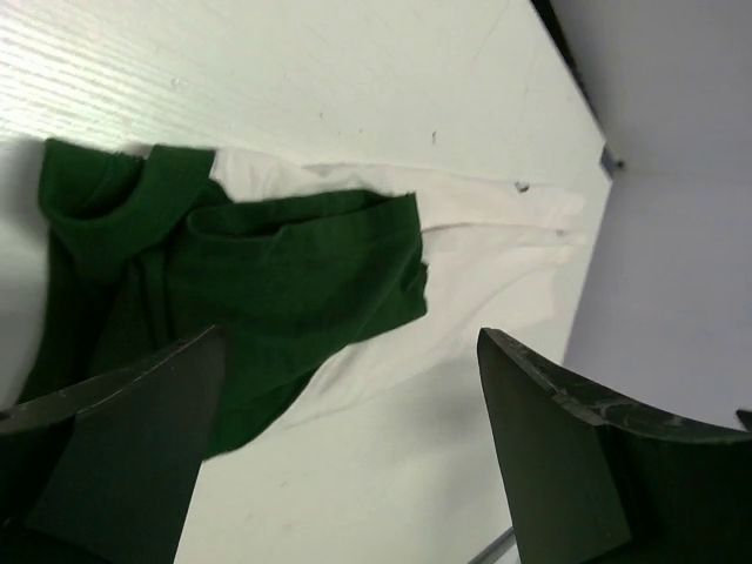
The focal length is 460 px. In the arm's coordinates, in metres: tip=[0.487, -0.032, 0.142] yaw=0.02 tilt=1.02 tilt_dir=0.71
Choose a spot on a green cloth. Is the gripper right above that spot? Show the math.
Green cloth: pixel (158, 261)
Where the gripper would land: (188, 281)
Offset right in the image ≈ -0.013 m
Offset up in the image ≈ 0.012 m
Image right, in the arm's axes = (cos(yaw), sin(yaw)) = (cos(0.02), sin(0.02)) = (1.000, 0.020)
Image up, in the arm's axes = (-sin(yaw), cos(yaw)) = (-0.020, 1.000)
Move = offset right × image right + offset up × image up = -0.013 × (1.000, 0.020) + 0.012 × (-0.020, 1.000) = (-0.013, 0.012) m
Goal = tip + move = (0.487, -0.032) + (-0.013, 0.012) = (0.474, -0.020) m
Distance to move = √((-0.013)² + 0.012²) = 0.018 m
Lined up (within 0.02 m)? 0.018 < 0.02, so yes
